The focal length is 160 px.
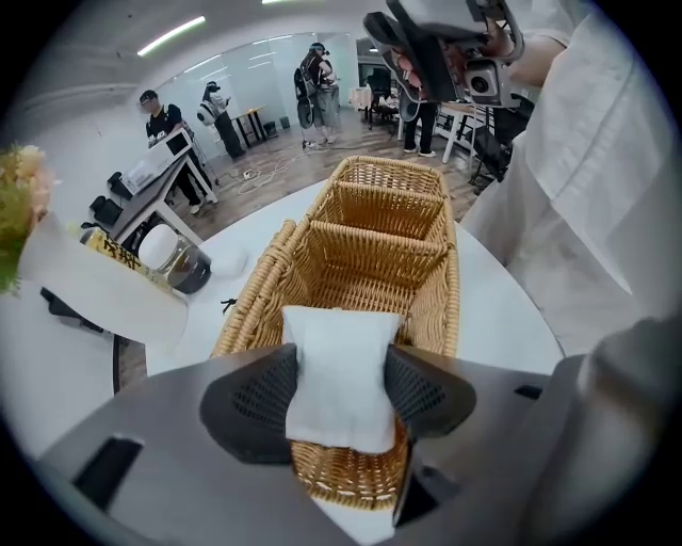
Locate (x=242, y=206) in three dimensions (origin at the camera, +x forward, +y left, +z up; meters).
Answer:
(1.550, 1.087, 0.700)

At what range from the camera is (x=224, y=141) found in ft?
7.128

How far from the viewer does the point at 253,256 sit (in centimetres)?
23.9

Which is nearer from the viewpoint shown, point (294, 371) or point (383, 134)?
point (294, 371)

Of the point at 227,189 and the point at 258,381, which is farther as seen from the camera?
the point at 227,189

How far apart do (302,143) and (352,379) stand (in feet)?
10.591

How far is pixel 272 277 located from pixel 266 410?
0.080 m

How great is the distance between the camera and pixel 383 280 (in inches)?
7.23

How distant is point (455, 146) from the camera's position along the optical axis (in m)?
2.069

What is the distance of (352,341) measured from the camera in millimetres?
97

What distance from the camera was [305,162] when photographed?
6.225 feet

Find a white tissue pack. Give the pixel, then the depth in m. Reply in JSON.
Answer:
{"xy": [343, 338], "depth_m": 0.098}

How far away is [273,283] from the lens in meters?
0.108

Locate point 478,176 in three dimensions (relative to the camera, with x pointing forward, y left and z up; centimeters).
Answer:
(156.3, -182.5, 123.6)

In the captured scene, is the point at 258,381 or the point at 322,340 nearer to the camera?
the point at 258,381

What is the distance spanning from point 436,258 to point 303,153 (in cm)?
271.2

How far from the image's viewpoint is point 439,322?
3.68 inches

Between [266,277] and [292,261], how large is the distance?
0.024 metres
